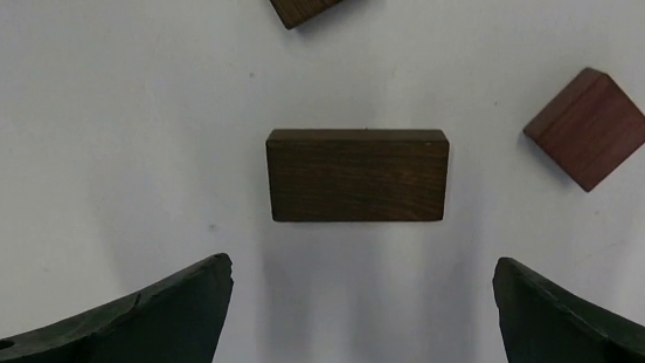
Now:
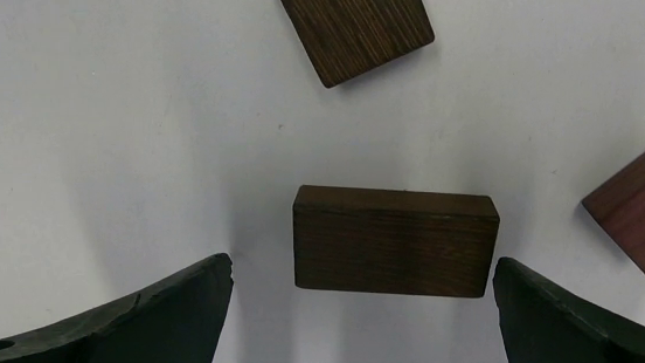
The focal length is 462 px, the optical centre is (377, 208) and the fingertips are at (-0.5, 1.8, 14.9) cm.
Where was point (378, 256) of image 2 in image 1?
[345, 185]
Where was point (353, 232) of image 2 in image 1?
[321, 163]
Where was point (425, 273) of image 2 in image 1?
[387, 199]
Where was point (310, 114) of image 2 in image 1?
[276, 61]
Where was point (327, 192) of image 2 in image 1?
[296, 132]
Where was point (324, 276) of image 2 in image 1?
[298, 208]
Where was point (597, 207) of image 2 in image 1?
[534, 129]
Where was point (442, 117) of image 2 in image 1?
[393, 58]
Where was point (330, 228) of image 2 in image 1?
[300, 161]
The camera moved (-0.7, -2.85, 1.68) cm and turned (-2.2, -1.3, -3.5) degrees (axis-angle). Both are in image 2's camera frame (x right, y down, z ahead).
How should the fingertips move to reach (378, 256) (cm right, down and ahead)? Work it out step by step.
Same point in image 1: (345, 185)
Lens distortion: small
With the camera's turn undone = (345, 185) rotated by (2.2, 1.3, 3.5) degrees = (357, 166)
Disparity in y = 166 - 256 = -90 px
Pixels from centre = 166 - 208 = -42 px
Depth = (focal length × move down - pixels from centre × move ahead) / disparity = (462 × (-2.85) - (-42) × 1.68) / (-90) = (-1316.7 - (-70.56)) / (-90) = -1246.14 / (-90) = 13.8 cm
Right of the camera = (x - centre x) × depth / focal length = (378 - 377) × 13.8 / 462 = 0.0 cm
Down from the camera = (y - centre y) × depth / focal length = (256 - 208) × 13.8 / 462 = 1.4 cm
Offset = (right, down, depth) - fingertips = (0.0, 1.4, 13.8) - (-0.5, 1.8, 14.9) = (0.5, -0.4, -1.1) cm
Between the fingers? maybe
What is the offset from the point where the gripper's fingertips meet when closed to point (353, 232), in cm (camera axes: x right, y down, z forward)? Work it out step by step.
Same point in image 1: (321, 163)
Lens distortion: small
With the camera's turn undone = (321, 163) rotated by (2.2, 1.3, 3.5) degrees = (335, 142)
Disparity in y = 142 - 232 = -90 px
Pixels from centre = 142 - 208 = -66 px
Depth = (focal length × move down - pixels from centre × move ahead) / disparity = (462 × (-2.85) - (-66) × 1.68) / (-90) = (-1316.7 - (-110.88)) / (-90) = -1205.82 / (-90) = 13.4 cm
Right of the camera = (x - centre x) × depth / focal length = (353 - 377) × 13.4 / 462 = -0.7 cm
Down from the camera = (y - centre y) × depth / focal length = (232 - 208) × 13.4 / 462 = 0.7 cm
Offset = (right, down, depth) - fingertips = (-0.7, 0.7, 13.4) - (-0.5, 1.8, 14.9) = (-0.2, -1.1, -1.5) cm
Between the fingers? no
